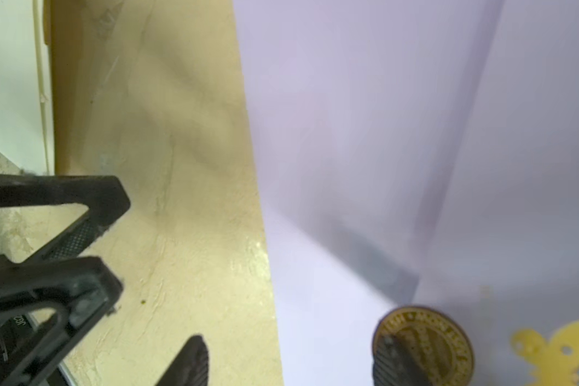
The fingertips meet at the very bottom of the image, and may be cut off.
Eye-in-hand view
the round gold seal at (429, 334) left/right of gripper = right
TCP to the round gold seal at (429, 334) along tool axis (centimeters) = 1.1
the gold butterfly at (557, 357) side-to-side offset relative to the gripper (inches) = right by 2.5
